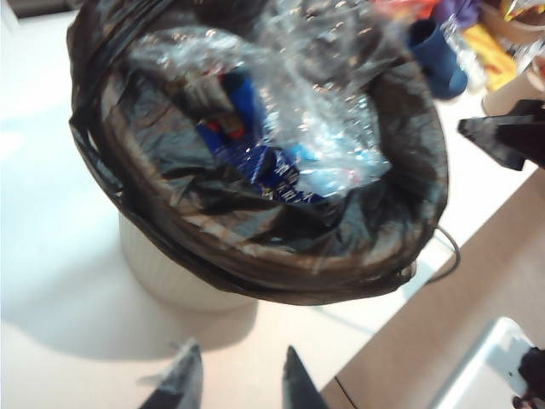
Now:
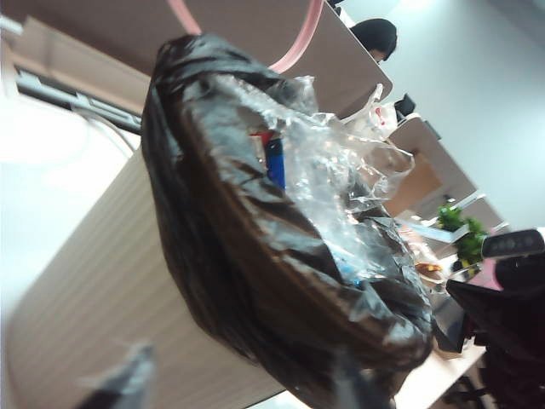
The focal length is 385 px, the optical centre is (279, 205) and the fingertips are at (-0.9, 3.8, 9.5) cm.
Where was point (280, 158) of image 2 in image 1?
[244, 86]
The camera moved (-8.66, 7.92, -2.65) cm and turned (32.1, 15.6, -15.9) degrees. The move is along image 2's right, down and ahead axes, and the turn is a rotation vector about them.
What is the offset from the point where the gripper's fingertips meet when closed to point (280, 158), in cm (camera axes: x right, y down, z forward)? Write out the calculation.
In image 1: (244, 86)
Lens distortion: small
With the camera's turn undone = (244, 86) rotated by (-32.1, -15.6, 15.9) degrees = (138, 285)
Shift in x = 138 - 280 = -142 px
Pixels from centre = 138 - 279 = -141 px
Depth = (focal length * move right - pixels from centre * move ahead) / shift = (385 * (-8.66) - (-141) * (-2.65)) / (-142) = (-3334.1 - 373.65) / (-142) = -3707.75 / (-142) = 26.1 cm
Right of the camera = (x - centre x) * depth / focal length = (280 - 279) * 26.1 / 385 = 0.1 cm
Down from the camera = (y - centre y) * depth / focal length = (158 - 205) * 26.1 / 385 = -3.2 cm
From the fingertips = (right, down, depth) - fingertips = (0.1, -3.2, 26.1) - (-0.9, 3.8, 9.5) = (1.0, -7.0, 16.6) cm
Between the fingers? no
